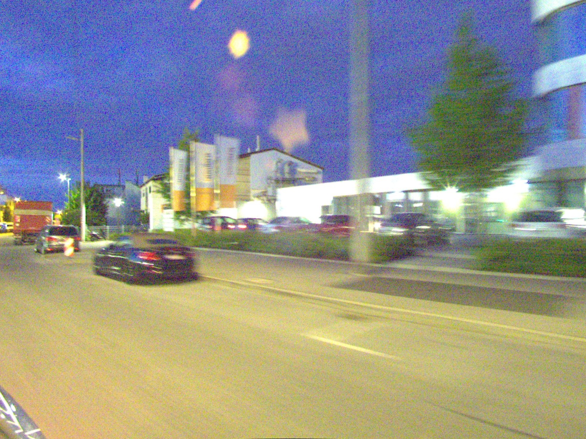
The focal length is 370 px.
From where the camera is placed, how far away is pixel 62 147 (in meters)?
15.5

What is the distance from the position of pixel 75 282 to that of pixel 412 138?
42.4ft

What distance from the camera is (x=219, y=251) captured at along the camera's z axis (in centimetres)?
1822

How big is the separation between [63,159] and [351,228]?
13.8 meters

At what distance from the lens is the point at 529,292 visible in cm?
739

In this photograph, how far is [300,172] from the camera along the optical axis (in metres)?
59.3

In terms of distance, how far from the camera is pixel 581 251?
9324 mm

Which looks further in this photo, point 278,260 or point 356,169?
point 278,260

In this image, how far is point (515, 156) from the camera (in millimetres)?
13684

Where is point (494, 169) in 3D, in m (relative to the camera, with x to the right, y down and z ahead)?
(7.30, -1.77, 13.25)

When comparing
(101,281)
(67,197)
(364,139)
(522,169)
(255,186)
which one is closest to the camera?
(364,139)

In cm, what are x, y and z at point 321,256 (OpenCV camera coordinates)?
(107, 140, 1399)

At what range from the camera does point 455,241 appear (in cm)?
1806

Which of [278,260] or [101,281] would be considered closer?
[101,281]

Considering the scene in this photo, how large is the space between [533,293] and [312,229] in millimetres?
11174

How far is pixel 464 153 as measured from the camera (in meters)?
12.8

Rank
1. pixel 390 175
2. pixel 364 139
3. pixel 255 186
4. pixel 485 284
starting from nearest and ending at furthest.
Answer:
pixel 485 284 → pixel 364 139 → pixel 390 175 → pixel 255 186

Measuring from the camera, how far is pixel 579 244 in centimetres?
916

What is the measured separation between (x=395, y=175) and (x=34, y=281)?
2303 cm

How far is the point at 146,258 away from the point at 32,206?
26.8 m

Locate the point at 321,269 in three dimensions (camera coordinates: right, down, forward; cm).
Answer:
(92, 155, 1175)

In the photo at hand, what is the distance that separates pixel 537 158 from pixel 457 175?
22.0 feet

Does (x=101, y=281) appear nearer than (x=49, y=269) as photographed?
Yes
